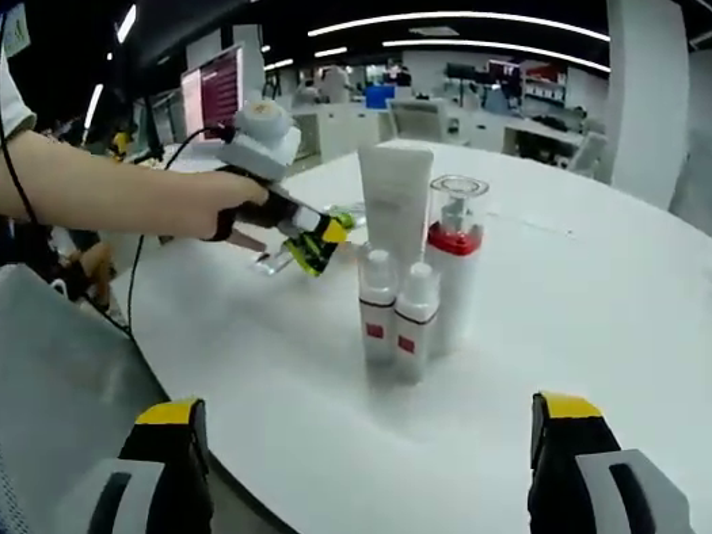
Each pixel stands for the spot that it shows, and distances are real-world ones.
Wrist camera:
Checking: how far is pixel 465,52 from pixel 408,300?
584 cm

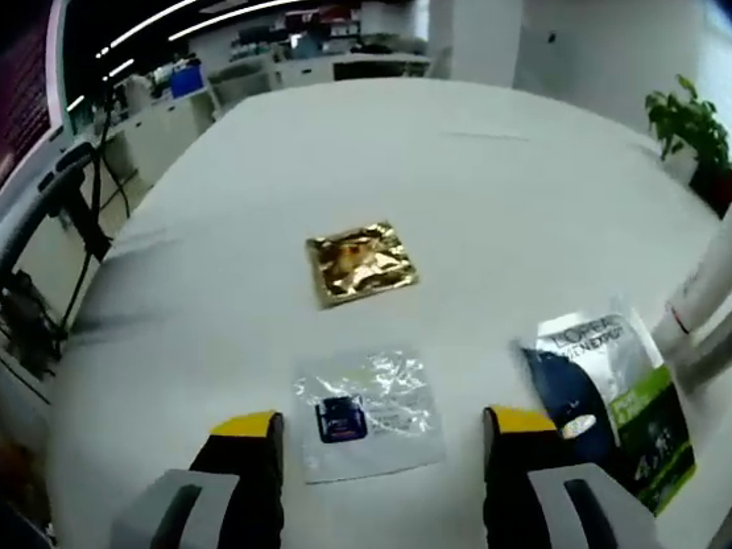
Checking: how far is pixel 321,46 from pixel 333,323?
358 cm

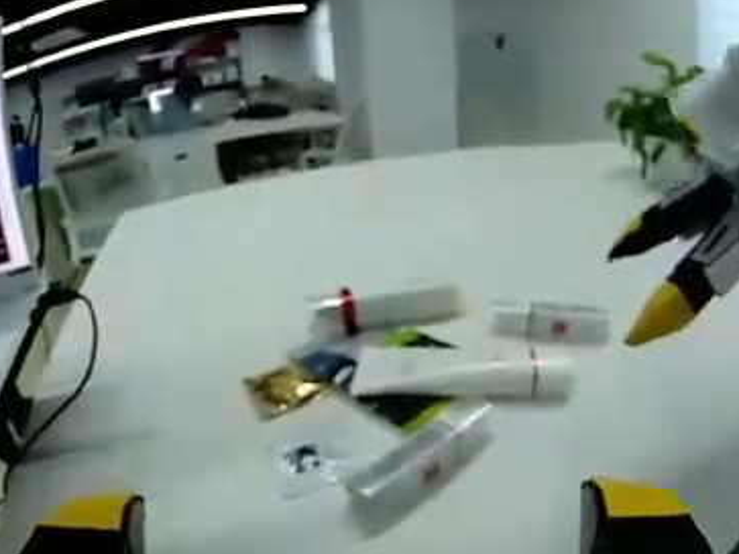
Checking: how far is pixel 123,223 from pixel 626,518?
109 cm

